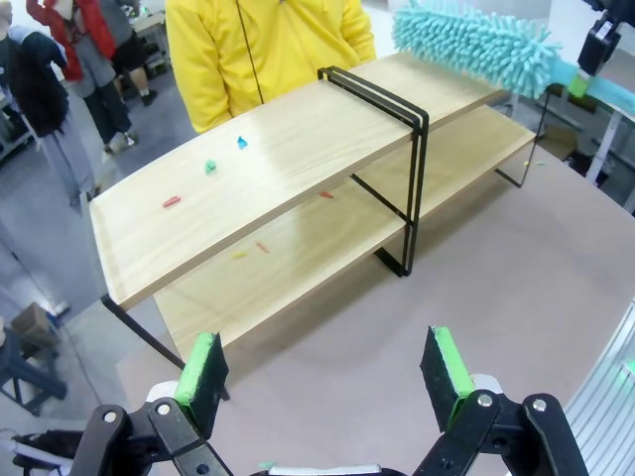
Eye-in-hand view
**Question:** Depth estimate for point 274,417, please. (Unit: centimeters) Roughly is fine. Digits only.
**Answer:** 55

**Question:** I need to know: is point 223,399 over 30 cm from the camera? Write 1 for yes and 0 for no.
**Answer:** 1

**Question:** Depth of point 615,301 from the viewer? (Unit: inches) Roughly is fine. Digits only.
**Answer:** 23

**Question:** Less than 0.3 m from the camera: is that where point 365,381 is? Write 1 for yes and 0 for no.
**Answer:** 0

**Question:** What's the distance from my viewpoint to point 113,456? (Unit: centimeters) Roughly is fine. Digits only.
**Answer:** 7

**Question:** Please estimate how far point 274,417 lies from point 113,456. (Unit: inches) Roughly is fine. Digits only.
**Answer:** 21

